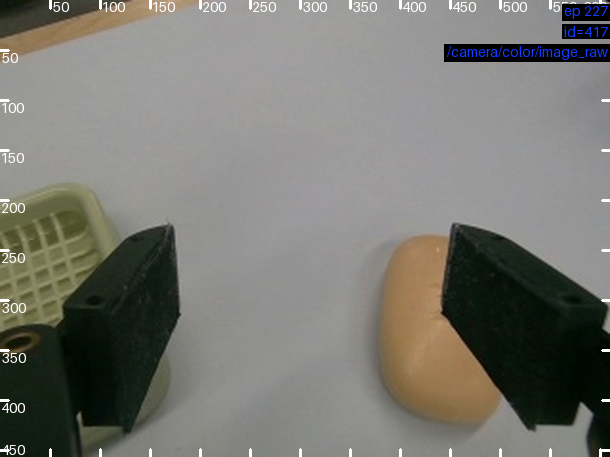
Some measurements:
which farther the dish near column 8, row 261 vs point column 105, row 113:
point column 105, row 113
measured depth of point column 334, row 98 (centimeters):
31
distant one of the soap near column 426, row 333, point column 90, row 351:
soap near column 426, row 333
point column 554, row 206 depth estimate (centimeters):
27
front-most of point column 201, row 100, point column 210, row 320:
point column 210, row 320
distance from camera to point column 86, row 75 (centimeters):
30
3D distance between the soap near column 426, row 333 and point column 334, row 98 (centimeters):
19
